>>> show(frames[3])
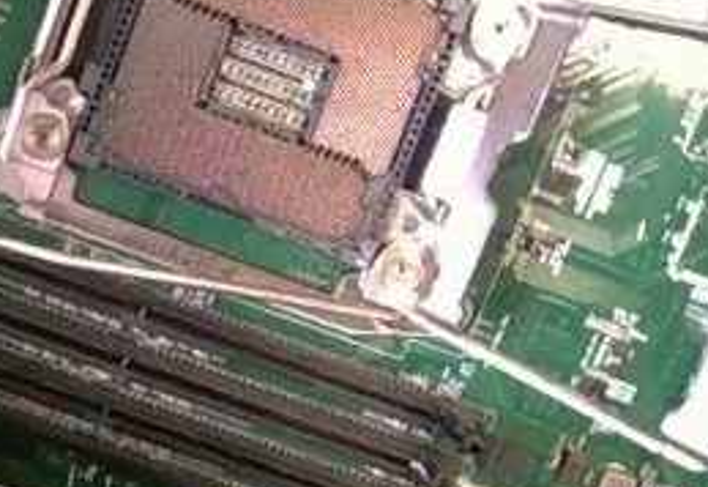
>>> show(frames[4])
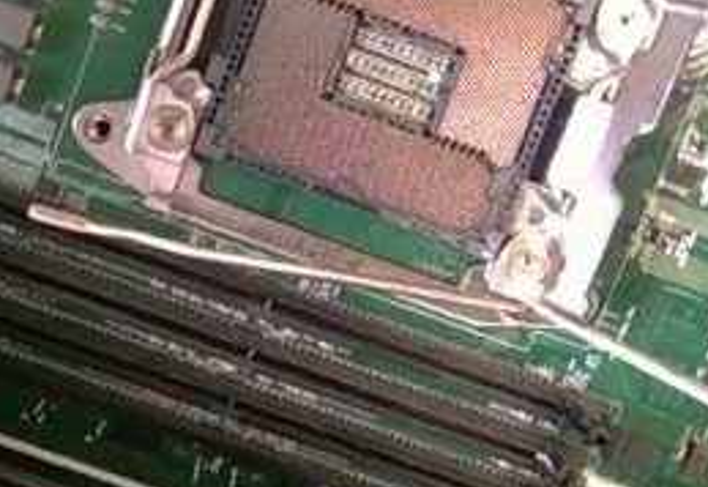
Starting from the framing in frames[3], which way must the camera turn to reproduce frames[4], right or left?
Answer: Left
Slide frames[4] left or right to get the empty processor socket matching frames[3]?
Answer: Left
